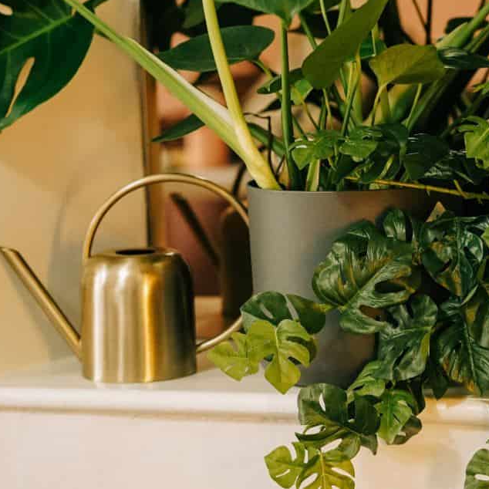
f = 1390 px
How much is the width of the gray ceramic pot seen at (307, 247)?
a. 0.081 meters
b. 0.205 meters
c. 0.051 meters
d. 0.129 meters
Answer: b.
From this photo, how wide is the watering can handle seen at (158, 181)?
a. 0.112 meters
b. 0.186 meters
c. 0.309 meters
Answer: b.
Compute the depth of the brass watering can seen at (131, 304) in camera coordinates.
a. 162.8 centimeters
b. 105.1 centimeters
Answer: a.
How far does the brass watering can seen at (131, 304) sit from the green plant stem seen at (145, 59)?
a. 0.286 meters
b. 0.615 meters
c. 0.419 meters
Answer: a.
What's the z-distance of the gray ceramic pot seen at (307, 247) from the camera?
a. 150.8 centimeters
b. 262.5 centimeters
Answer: a.
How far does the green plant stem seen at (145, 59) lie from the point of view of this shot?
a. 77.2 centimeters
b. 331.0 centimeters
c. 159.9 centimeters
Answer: c.
